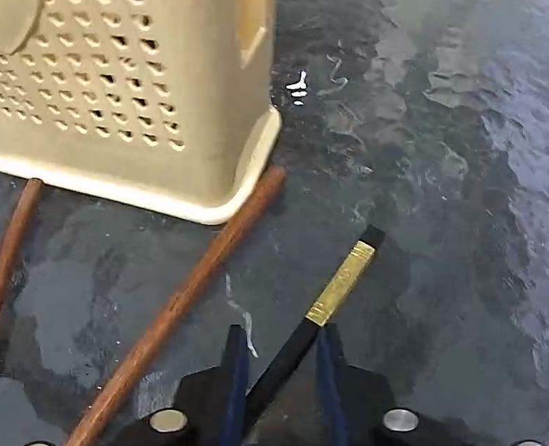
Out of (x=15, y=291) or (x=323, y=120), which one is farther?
(x=323, y=120)

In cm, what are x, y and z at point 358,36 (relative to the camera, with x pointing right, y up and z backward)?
(4.7, 10.4, -22.5)

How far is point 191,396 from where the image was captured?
8.9cm

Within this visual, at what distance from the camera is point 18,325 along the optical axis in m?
0.14

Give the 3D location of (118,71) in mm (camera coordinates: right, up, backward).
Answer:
(-41, 39, -104)

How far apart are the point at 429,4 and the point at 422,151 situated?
138 millimetres

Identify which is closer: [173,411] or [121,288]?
[173,411]

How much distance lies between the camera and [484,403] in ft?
0.40

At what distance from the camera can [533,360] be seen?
0.13 m

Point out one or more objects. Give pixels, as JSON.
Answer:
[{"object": "gold band", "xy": [337, 288]}]

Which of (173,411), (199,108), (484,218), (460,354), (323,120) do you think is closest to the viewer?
(173,411)

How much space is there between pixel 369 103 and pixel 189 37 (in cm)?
12.2

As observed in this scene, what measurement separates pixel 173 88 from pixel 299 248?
2.93 inches

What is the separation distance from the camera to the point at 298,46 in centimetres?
21.9

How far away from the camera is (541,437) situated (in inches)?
4.49

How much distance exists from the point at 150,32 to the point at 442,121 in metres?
0.14

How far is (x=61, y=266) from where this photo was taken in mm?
151

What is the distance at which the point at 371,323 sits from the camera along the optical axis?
140mm
